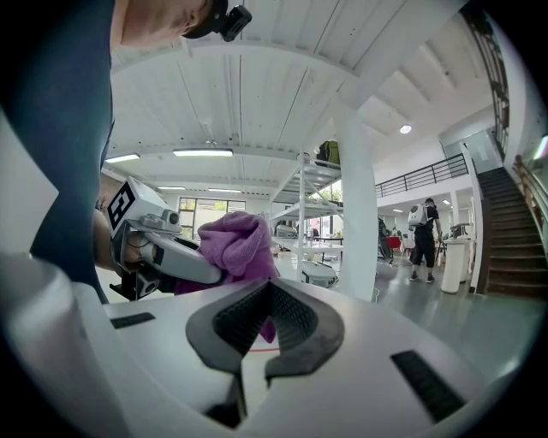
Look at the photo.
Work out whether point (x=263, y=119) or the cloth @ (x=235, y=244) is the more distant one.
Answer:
Point (x=263, y=119).
